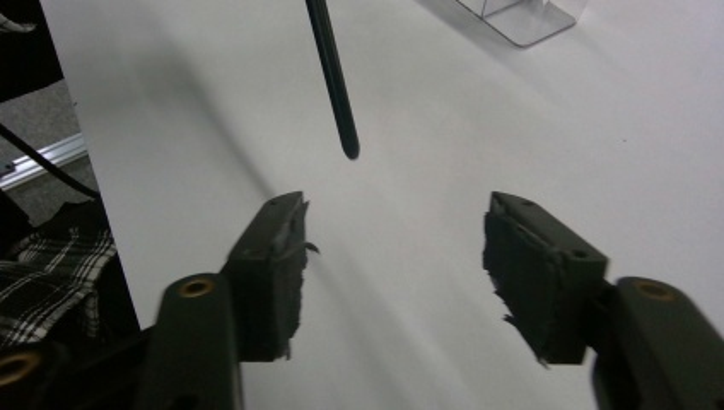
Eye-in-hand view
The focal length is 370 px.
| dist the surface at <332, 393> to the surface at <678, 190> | 21.0 centimetres |
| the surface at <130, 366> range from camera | 6.4 centimetres |
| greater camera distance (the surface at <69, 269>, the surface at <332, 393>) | the surface at <69, 269> |
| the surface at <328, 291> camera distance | 18.0 centimetres |
